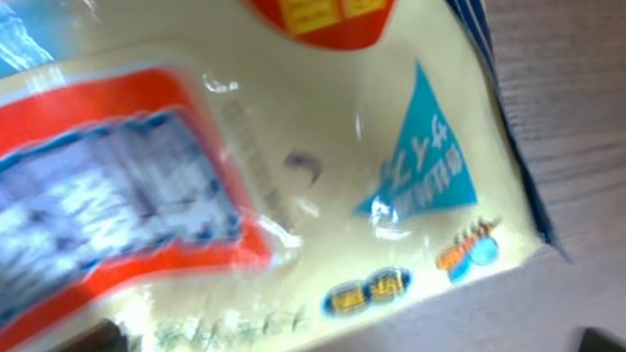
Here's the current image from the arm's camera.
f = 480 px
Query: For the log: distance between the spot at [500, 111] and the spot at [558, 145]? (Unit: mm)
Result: 32mm
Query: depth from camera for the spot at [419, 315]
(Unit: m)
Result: 0.175m
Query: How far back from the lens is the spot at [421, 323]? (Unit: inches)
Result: 7.0in
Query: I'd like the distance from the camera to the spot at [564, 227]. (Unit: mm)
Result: 176mm
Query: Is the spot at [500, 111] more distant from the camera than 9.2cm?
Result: yes
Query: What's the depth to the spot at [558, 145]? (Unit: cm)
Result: 15.0cm
